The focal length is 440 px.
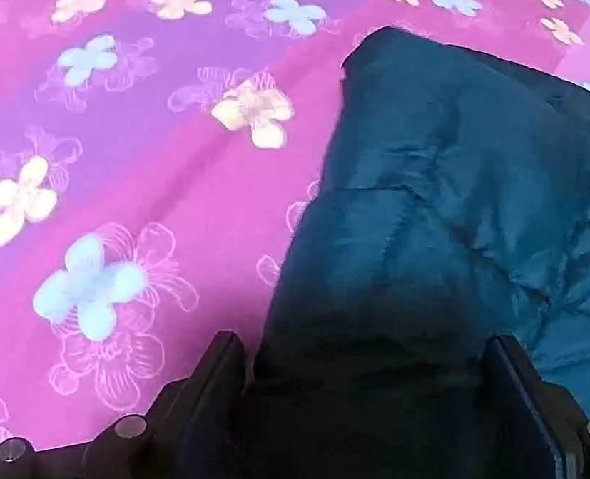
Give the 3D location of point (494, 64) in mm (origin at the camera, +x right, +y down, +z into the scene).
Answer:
(96, -88, 190)

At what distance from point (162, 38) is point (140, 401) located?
0.603 ft

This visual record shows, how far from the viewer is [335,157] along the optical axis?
139mm

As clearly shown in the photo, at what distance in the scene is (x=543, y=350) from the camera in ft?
0.392

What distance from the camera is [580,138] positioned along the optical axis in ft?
0.484

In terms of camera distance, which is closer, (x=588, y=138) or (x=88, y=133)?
(x=588, y=138)

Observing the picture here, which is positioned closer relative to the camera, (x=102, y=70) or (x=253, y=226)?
(x=253, y=226)

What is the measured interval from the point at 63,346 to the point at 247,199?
8.8 centimetres

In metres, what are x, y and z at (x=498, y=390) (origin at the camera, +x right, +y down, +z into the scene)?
(0.049, 0.038, 0.095)

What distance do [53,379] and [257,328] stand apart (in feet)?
0.241

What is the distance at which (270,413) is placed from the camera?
0.110m

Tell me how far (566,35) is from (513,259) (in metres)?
0.276

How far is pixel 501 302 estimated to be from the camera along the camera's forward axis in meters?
0.118

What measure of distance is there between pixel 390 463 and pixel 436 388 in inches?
0.92

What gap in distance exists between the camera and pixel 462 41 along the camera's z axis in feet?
0.799

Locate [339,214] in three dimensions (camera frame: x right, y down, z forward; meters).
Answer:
(0.013, -0.007, 0.126)

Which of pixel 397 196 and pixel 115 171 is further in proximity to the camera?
pixel 115 171

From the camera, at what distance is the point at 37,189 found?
162mm

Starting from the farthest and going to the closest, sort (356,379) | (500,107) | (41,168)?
(41,168) > (500,107) > (356,379)

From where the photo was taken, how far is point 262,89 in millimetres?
200

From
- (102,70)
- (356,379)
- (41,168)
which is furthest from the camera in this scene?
(102,70)

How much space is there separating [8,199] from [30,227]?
21 mm

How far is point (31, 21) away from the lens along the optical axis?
0.737 ft
